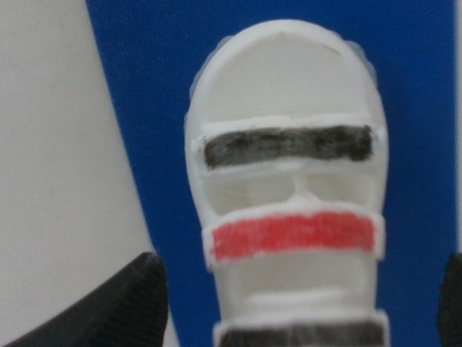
Question: What is the fingertip distance to the white strapped shoe at (288, 186)? Report lengths in inches. Digits only.
Answer: 1.0

